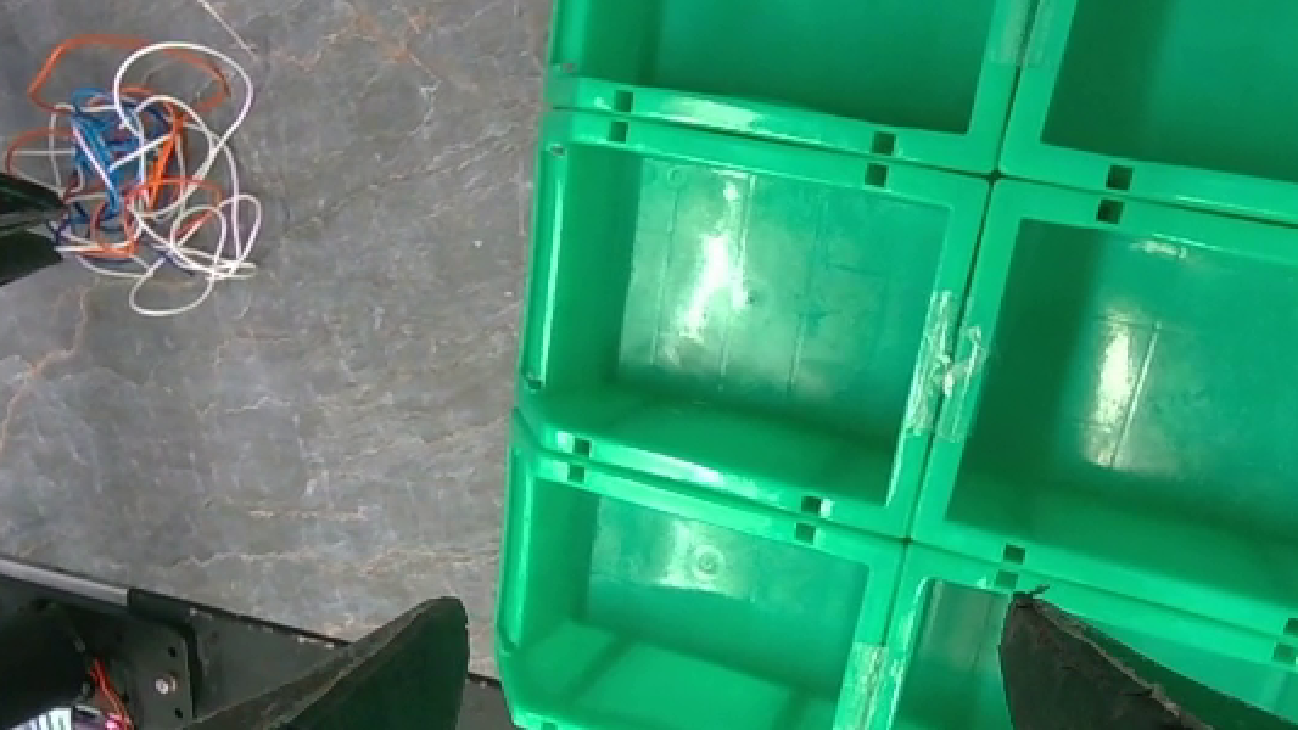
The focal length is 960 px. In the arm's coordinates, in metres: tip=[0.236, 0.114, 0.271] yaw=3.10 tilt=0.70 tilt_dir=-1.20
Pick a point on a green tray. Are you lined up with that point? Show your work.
Green tray: at (743, 305)
Spot straight below the gripper: (904, 430)
Gap right in the image ≈ -0.080 m
Gap up in the image ≈ 0.036 m
Image right, in the arm's axes = (cos(yaw), sin(yaw)) = (cos(3.10), sin(3.10)) = (-0.999, 0.042)
Image up, in the arm's axes = (-sin(yaw), cos(yaw)) = (-0.042, -0.999)
Move = gap right * image right + gap up * image up = -0.080 * (-0.999, 0.042) + 0.036 * (-0.042, -0.999) = (0.078, -0.039) m
Target = tip + move = (0.236, 0.114) + (0.078, -0.039) = (0.314, 0.075) m
Length of the move = sqrt(0.078^2 + (-0.039)^2) = 0.087 m
Lined up (within 0.02 m)? 0.087 >= 0.02, so no
